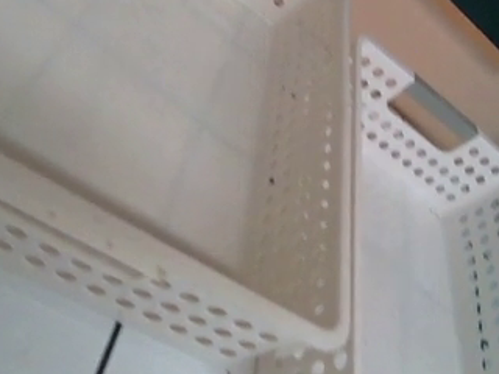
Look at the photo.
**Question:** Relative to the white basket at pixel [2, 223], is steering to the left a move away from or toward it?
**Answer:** toward

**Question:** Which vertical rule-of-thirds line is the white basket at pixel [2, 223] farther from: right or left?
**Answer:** right

